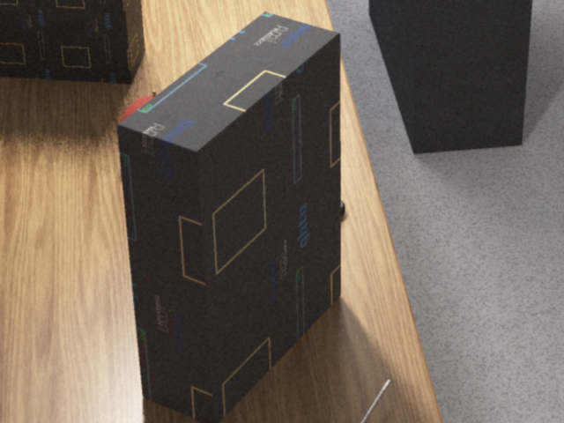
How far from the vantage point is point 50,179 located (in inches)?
51.89

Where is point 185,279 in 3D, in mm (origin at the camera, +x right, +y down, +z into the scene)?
(-59, 42, 1019)

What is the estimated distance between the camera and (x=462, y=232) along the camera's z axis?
2.716m

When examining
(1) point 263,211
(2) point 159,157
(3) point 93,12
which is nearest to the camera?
(2) point 159,157

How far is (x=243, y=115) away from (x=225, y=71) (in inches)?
1.98

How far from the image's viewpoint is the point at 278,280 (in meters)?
1.096

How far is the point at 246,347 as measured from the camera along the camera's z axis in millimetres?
1085

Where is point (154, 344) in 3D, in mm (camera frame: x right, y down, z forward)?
(-82, 85, 1069)

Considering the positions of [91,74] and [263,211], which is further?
[91,74]

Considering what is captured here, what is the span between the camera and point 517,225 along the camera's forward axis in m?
2.728

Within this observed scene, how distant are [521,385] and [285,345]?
52.38 inches

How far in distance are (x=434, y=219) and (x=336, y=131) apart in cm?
165.9

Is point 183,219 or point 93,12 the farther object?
point 93,12

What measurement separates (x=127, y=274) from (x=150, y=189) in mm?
232

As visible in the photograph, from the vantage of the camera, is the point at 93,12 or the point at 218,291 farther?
the point at 93,12

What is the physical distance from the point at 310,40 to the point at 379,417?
248 millimetres

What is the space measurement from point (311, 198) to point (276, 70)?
110 mm

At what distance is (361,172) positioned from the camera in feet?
4.319

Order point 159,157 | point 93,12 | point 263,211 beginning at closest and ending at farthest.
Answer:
point 159,157 < point 263,211 < point 93,12

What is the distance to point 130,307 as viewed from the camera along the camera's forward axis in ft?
3.884

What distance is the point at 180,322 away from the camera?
1044 millimetres

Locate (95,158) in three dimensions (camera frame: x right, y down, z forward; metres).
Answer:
(-0.150, -0.043, 1.341)

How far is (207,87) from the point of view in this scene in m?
1.013
